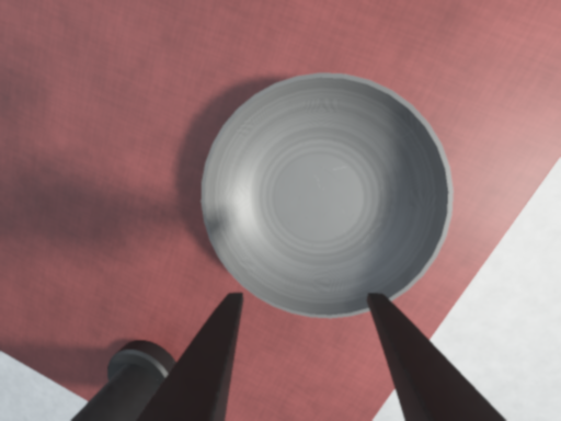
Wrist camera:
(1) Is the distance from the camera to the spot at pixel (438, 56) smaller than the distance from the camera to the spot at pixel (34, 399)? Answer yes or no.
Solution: yes
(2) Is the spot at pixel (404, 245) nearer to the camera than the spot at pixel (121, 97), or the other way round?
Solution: the spot at pixel (404, 245)
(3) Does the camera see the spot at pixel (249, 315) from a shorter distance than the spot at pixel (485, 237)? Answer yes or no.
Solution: no
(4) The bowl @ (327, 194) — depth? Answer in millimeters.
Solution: 233 millimeters
